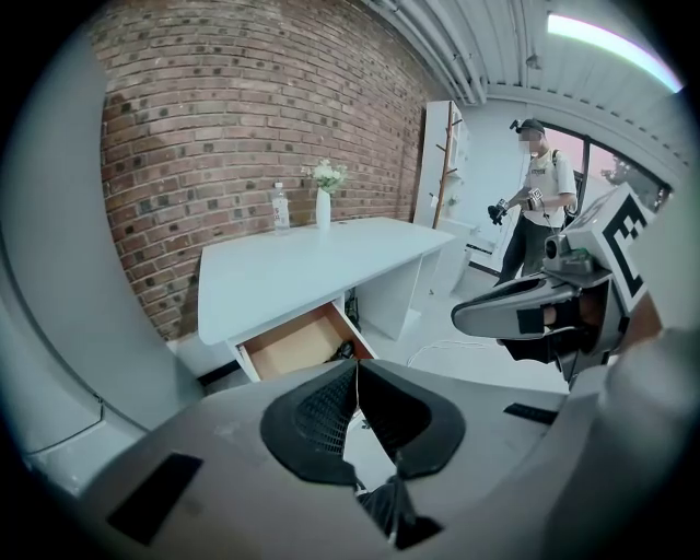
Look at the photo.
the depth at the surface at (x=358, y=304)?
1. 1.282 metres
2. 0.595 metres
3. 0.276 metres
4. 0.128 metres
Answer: 1
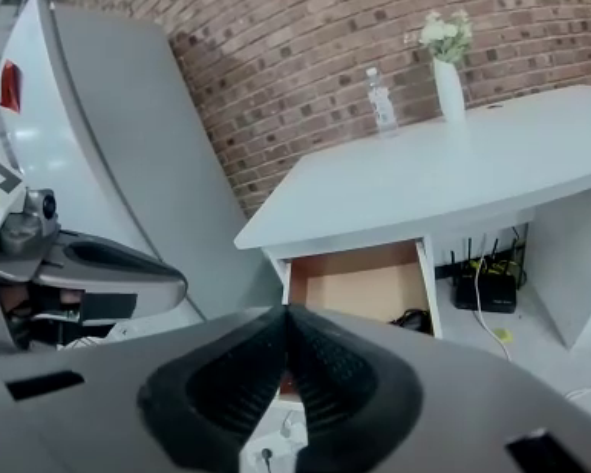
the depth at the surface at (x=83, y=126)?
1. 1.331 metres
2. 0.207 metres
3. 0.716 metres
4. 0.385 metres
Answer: 4
